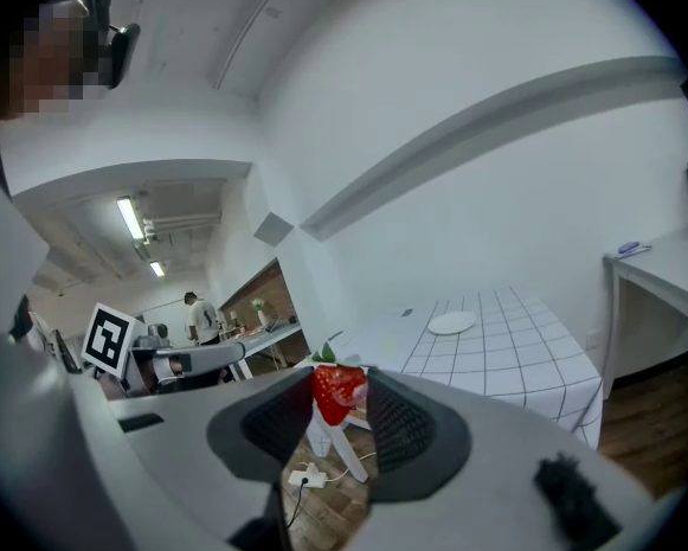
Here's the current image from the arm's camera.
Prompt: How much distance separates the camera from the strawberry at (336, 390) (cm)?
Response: around 10 centimetres

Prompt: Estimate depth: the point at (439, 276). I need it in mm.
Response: around 842 millimetres

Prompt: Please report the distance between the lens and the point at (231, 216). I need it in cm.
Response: around 232 centimetres

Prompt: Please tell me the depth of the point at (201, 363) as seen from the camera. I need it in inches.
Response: around 6 inches

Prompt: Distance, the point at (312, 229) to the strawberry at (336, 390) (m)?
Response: around 1.31 metres

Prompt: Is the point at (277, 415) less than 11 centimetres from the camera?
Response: yes

